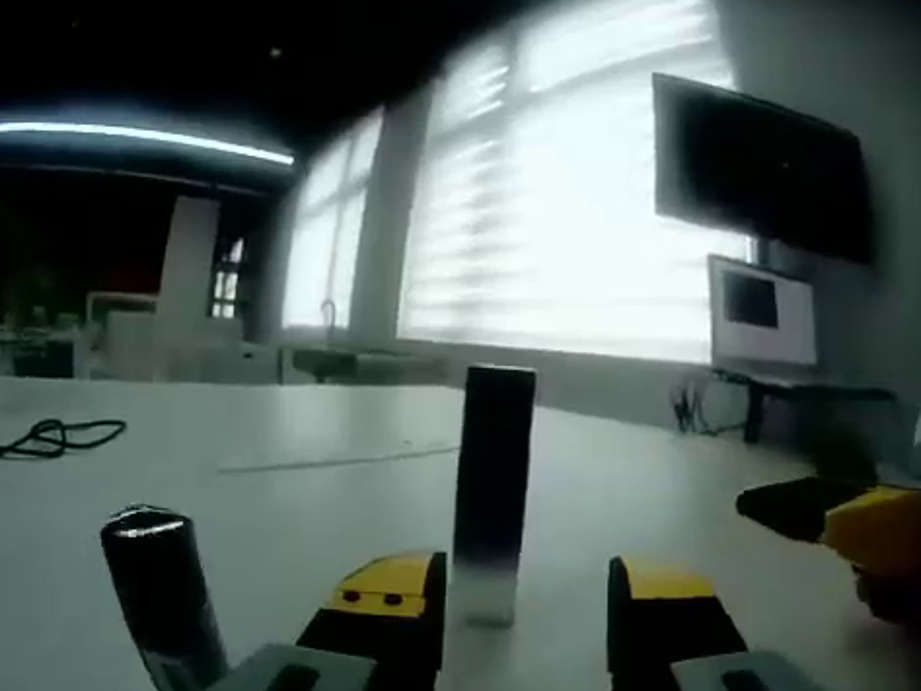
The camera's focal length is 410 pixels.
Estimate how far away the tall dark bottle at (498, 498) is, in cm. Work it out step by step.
Real size ≈ 2.9 cm
Edges: (457, 495), (525, 500)
Size in the image = √((525 - 457)² + (500 - 495)²) = 68 px
Depth = focal length · real size / size in the image = 410 · 2.9 / 68 = 17.5 cm
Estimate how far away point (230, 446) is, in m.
0.431
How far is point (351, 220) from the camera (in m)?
2.798
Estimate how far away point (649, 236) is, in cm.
126.4
